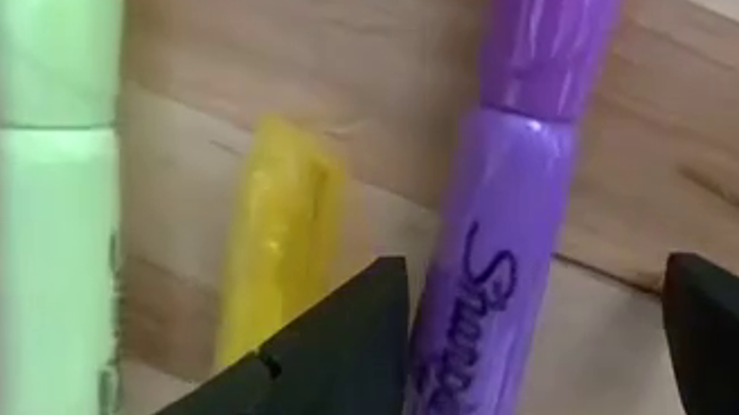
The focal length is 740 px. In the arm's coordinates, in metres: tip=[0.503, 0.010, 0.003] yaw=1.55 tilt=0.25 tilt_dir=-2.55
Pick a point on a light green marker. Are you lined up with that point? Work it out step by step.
Light green marker: pixel (46, 181)
Where the gripper would land: (545, 286)
Gap right in the image ≈ -0.072 m
Gap up in the image ≈ 0.015 m
Image right, in the arm's axes = (cos(yaw), sin(yaw)) = (cos(1.55), sin(1.55)) = (0.021, 1.000)
Image up, in the arm's axes = (-sin(yaw), cos(yaw)) = (-1.000, 0.021)
Move = gap right × image right + gap up × image up = -0.072 × (0.021, 1.000) + 0.015 × (-1.000, 0.021) = (-0.017, -0.072) m
Target = tip + move = (0.503, 0.010) + (-0.017, -0.072) = (0.486, -0.062) m
Length of the move = √((-0.017)² + (-0.072)²) = 0.074 m
Lined up (within 0.02 m)? 0.074 ≥ 0.02, so no
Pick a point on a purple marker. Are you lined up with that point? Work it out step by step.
Purple marker: pixel (508, 204)
Where the gripper would land: (545, 286)
Gap right in the image ≈ -0.005 m
Gap up in the image ≈ 0.014 m
Image right, in the arm's axes = (cos(yaw), sin(yaw)) = (cos(1.55), sin(1.55)) = (0.021, 1.000)
Image up, in the arm's axes = (-sin(yaw), cos(yaw)) = (-1.000, 0.021)
Move = gap right × image right + gap up × image up = -0.005 × (0.021, 1.000) + 0.014 × (-1.000, 0.021) = (-0.014, -0.005) m
Target = tip + move = (0.503, 0.010) + (-0.014, -0.005) = (0.489, 0.005) m
Length of the move = √((-0.014)² + (-0.005)²) = 0.015 m
Lined up (within 0.02 m)? 0.015 < 0.02, so yes
